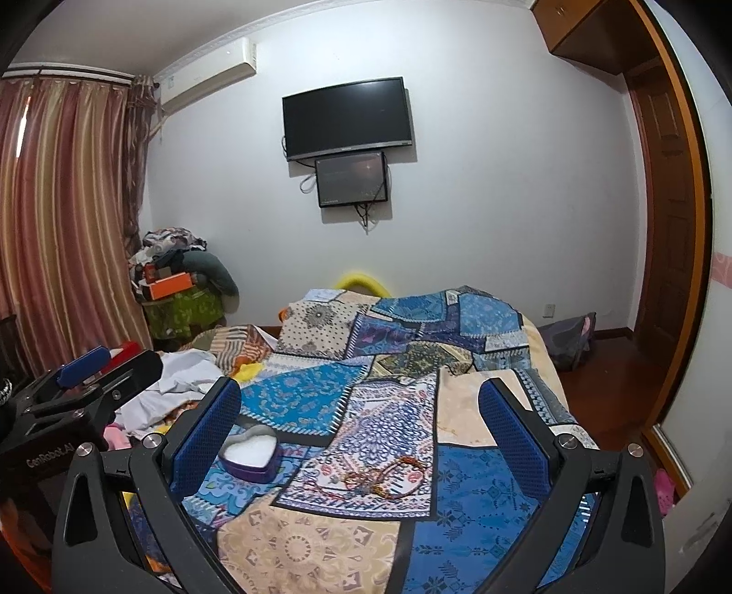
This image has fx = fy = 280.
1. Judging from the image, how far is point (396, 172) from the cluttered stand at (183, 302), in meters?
1.492 m
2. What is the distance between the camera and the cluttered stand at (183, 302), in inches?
59.7 in
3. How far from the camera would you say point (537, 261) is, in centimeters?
146.8 cm
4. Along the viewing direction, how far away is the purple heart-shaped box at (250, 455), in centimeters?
35.2 cm
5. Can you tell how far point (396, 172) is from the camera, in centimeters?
147.5 cm
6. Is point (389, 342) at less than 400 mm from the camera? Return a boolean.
False
